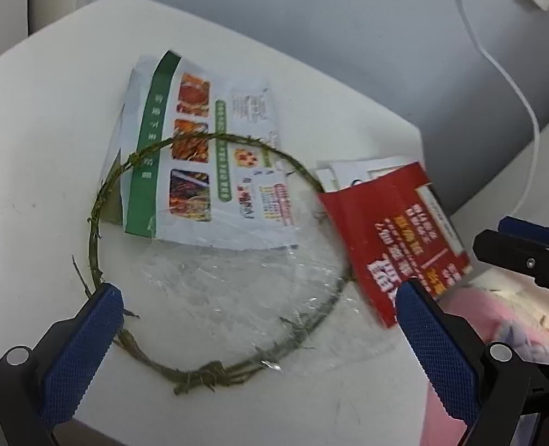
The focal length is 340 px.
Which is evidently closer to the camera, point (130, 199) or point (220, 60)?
point (130, 199)

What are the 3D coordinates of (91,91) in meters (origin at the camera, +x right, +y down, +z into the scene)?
(-0.126, -0.088, 0.196)

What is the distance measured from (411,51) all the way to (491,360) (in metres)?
0.34

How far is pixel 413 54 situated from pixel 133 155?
0.998ft

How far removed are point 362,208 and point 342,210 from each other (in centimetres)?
1.9

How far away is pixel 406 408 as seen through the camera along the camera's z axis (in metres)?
0.16

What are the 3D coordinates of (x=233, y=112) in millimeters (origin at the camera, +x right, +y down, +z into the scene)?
(-29, -79, 231)

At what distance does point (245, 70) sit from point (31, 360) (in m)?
0.27

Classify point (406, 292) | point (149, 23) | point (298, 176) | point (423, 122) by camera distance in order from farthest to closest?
point (423, 122)
point (149, 23)
point (298, 176)
point (406, 292)

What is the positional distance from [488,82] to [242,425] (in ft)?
1.30

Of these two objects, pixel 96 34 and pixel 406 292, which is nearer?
pixel 406 292

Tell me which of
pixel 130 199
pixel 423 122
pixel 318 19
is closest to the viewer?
pixel 130 199

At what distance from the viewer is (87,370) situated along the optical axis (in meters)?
0.08

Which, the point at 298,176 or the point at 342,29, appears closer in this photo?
the point at 298,176

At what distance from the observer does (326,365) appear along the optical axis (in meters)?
0.16

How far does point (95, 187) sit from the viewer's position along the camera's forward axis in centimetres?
16.3

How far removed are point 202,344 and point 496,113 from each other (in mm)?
398

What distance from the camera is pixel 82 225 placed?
150 millimetres

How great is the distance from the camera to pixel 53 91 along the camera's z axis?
182 mm

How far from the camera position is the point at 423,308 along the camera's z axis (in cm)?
9.2

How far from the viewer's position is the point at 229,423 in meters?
0.13

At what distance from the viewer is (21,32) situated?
0.29 metres

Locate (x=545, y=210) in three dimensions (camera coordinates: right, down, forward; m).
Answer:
(0.257, -0.004, 0.244)
